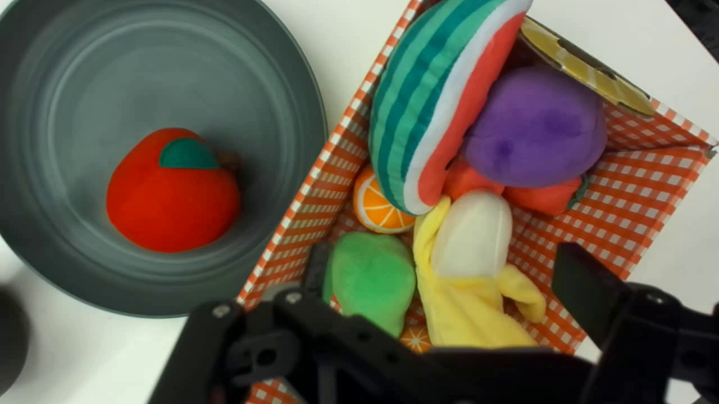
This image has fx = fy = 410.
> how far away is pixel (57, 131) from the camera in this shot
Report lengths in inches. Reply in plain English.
In this image, the depth of pixel (57, 131) is roughly 12.4 inches.
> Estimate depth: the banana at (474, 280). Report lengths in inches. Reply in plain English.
The z-distance from the camera to the banana at (474, 280) is 9.7 inches.
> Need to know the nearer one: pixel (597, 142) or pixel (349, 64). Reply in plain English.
In this photo, of pixel (597, 142) and pixel (349, 64), the one closer to the camera is pixel (597, 142).
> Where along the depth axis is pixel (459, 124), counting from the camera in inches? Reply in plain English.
The z-distance from the camera to pixel (459, 124) is 7.9 inches.
